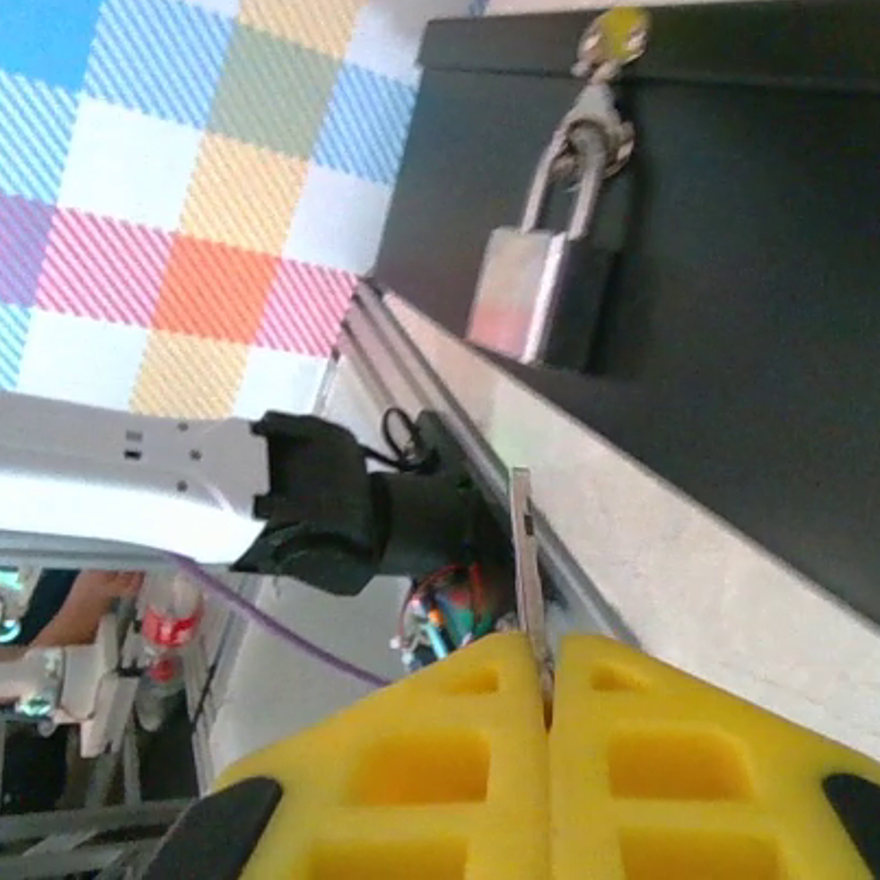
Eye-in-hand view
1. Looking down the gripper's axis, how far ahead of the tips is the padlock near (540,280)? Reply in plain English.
The padlock near (540,280) lies ahead of the gripper tips, along the gripper axis, by 0.089 m.
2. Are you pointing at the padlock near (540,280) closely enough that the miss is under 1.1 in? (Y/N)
Y
